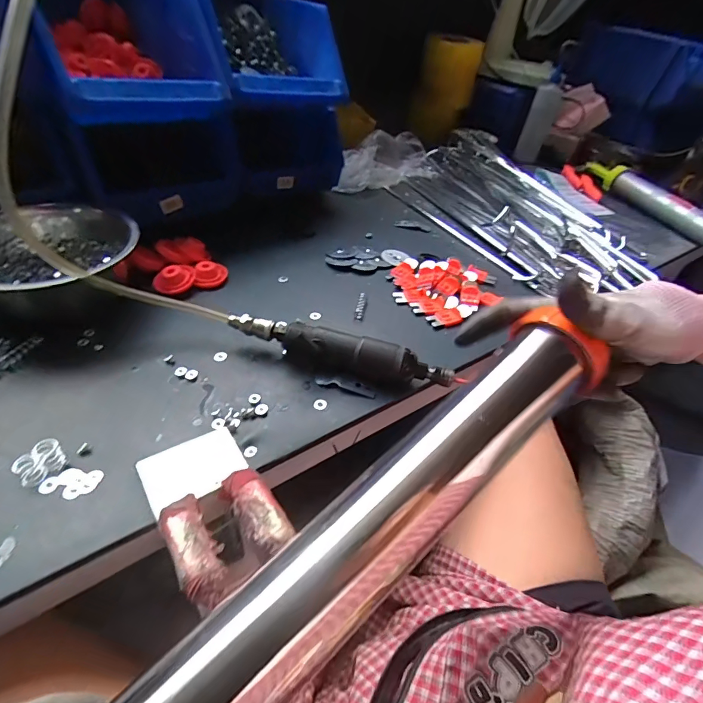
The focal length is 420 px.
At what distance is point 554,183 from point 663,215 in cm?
22.4

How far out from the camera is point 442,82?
1045mm

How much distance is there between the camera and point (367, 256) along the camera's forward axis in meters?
0.628

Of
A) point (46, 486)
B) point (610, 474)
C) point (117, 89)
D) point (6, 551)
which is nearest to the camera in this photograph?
point (6, 551)

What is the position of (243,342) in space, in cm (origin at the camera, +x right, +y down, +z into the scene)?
(-12.1, -1.0, 46.9)

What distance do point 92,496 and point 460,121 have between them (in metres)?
1.174

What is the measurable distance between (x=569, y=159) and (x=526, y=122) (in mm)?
150

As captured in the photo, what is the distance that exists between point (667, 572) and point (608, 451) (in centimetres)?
18.2

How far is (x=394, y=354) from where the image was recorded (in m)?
0.430

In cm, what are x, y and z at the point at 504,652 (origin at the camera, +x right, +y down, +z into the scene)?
(9.5, 18.6, 25.8)

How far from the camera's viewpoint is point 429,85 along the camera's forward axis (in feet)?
3.459

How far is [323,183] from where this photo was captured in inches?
30.01

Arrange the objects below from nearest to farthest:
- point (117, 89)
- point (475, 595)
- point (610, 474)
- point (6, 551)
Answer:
point (6, 551) → point (475, 595) → point (117, 89) → point (610, 474)

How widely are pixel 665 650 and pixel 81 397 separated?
444 millimetres

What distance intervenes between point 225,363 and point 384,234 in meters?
0.383

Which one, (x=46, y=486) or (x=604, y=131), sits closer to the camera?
(x=46, y=486)

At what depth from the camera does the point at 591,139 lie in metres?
1.006

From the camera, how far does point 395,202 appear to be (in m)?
0.815

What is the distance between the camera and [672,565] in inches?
24.58

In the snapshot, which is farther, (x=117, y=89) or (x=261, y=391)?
(x=117, y=89)

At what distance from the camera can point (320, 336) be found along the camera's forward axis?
1.395 ft

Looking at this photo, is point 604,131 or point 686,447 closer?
point 604,131

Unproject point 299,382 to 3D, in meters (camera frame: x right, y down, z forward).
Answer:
(-0.054, 0.032, 0.428)
